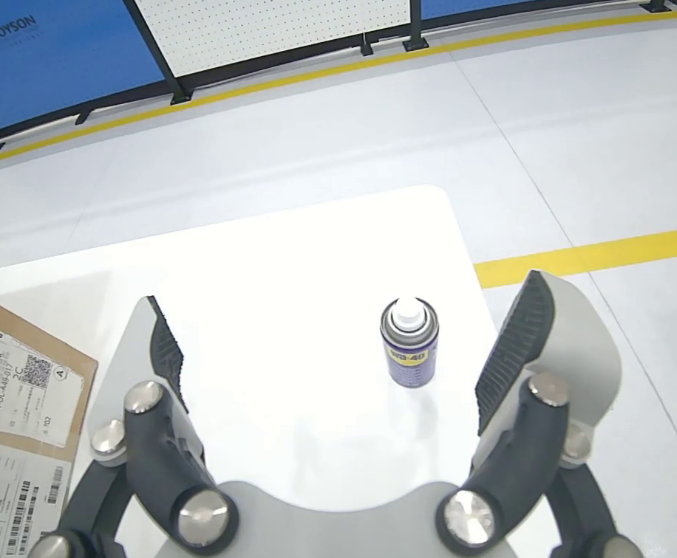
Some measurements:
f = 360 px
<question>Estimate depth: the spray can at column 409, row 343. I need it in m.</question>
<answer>0.263 meters</answer>
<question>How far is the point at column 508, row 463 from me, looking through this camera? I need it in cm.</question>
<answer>6.5 centimeters</answer>
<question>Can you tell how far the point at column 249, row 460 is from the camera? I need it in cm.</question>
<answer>32.6 centimeters</answer>
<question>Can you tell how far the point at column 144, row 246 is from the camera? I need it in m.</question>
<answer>0.497 meters</answer>
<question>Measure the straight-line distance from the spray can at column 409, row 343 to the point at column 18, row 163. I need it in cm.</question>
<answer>289.4 centimeters</answer>
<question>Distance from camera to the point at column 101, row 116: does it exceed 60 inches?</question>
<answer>yep</answer>
